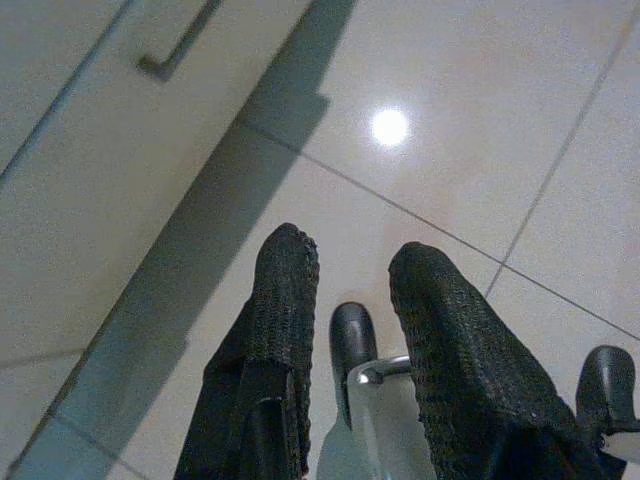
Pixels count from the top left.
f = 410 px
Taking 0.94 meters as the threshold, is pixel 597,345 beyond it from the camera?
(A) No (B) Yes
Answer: A
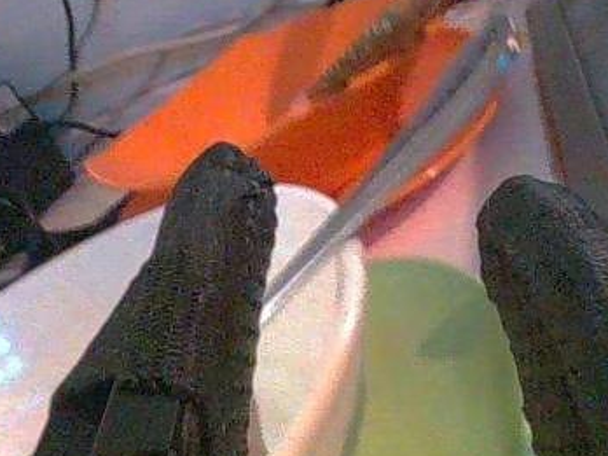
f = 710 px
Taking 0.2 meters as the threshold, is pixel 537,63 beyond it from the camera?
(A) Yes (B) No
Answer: A
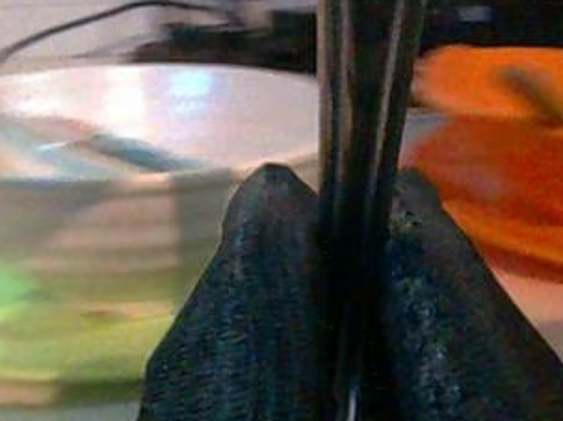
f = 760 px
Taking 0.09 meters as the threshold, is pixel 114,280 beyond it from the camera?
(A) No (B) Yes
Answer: B
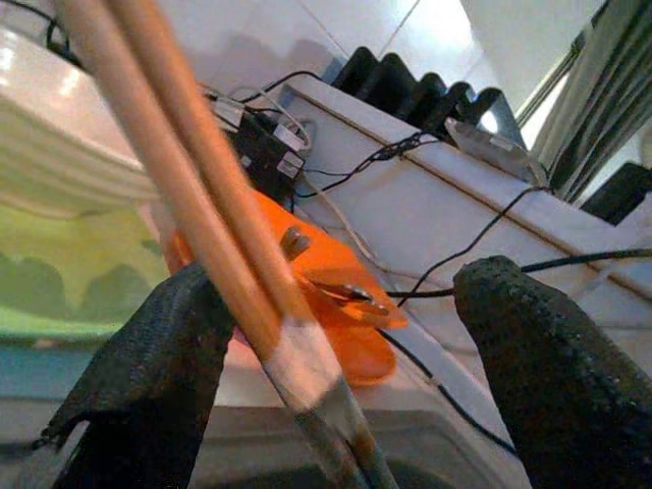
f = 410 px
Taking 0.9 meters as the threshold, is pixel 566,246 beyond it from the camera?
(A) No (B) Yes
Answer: A
